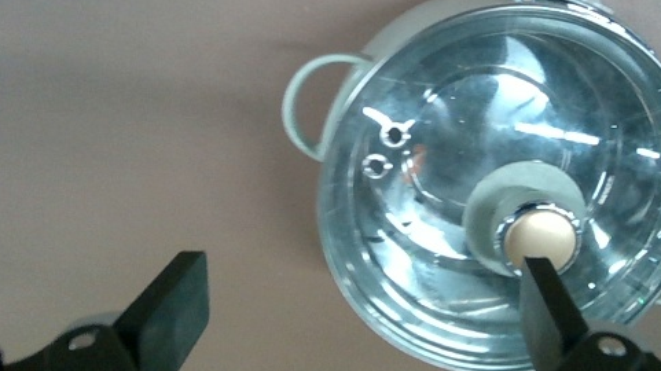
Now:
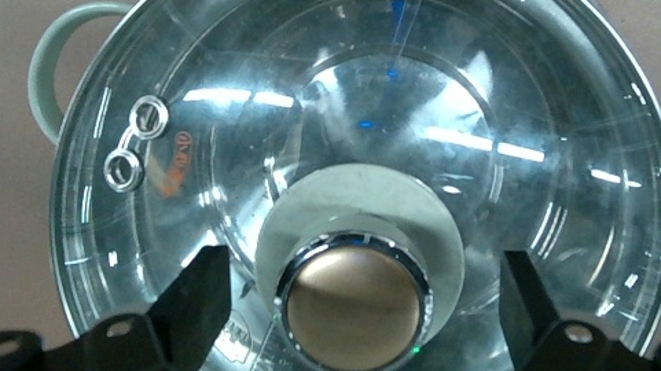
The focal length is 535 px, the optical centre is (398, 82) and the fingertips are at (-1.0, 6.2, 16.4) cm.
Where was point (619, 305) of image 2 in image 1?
[653, 251]
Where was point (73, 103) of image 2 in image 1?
[337, 128]
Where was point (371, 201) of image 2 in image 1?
[536, 182]
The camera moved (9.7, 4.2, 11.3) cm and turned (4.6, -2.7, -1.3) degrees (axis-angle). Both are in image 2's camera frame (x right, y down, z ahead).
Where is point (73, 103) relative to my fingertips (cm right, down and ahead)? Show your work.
Match in image 1: (337, 128)
Lens distortion: small
With the camera's turn undone = (337, 128) rotated by (-4.6, 2.7, 1.3) degrees = (360, 170)
Disparity in x = 360 - 73 = 287 px
Pixels from centre = 360 - 398 = -38 px
Depth = (focal length * move right - pixels from centre * move ahead) / disparity = (535 * 9.7 - (-38) * 11.3) / 287 = (5189.5 - (-429.4)) / 287 = 5618.9 / 287 = 19.6 cm
Right of the camera ~ -12.1 cm
Down from the camera ~ 0.8 cm
From the fingertips = (right, down, depth) - fingertips = (-12.1, 0.8, 19.6) - (-1.0, 6.2, 16.4) = (-11.1, -5.4, 3.2) cm
Between the fingers? no
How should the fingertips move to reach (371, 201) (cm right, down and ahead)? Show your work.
Match in image 1: (536, 182)
Lens distortion: small
With the camera's turn undone = (536, 182) rotated by (-4.6, 2.7, 1.3) degrees = (563, 232)
Disparity in x = 563 - 371 = 192 px
Pixels from centre = 563 - 398 = 165 px
Depth = (focal length * move right - pixels from centre * move ahead) / disparity = (535 * 9.7 - 165 * 11.3) / 192 = (5189.5 - 1864.5) / 192 = 3325 / 192 = 17.3 cm
Right of the camera = (x - centre x) * depth / focal length = (371 - 398) * 17.3 / 535 = -0.9 cm
Down from the camera = (y - centre y) * depth / focal length = (201 - 82) * 17.3 / 535 = 3.8 cm
From the fingertips = (right, down, depth) - fingertips = (-0.9, 3.8, 17.3) - (-1.0, 6.2, 16.4) = (0.1, -2.4, 0.9) cm
Between the fingers? no
